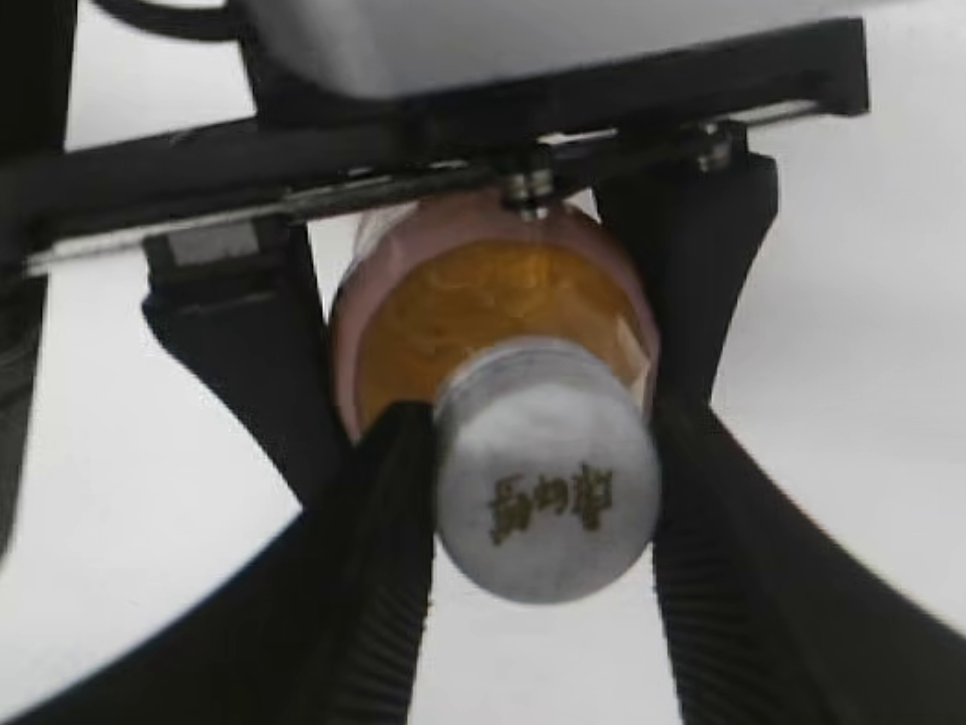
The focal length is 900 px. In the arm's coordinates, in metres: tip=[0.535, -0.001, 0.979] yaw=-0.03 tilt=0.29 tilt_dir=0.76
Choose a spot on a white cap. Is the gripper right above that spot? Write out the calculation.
White cap: at (544, 493)
Spot straight below the gripper: (548, 473)
Offset right in the image ≈ -0.004 m
Offset up in the image ≈ 0.004 m
Image right, in the arm's axes = (cos(yaw), sin(yaw)) = (cos(-0.03), sin(-0.03)) = (1.000, -0.030)
Image up, in the arm's axes = (-sin(yaw), cos(yaw)) = (0.030, 1.000)
Move = offset right * image right + offset up * image up = -0.004 * (1.000, -0.030) + 0.004 * (0.030, 1.000) = (-0.004, 0.004) m
Goal = tip + move = (0.535, -0.001) + (-0.004, 0.004) = (0.531, 0.003) m
Length of the move = sqrt((-0.004)^2 + 0.004^2) = 0.006 m
Lined up (within 0.02 m)? 0.006 < 0.02, so yes
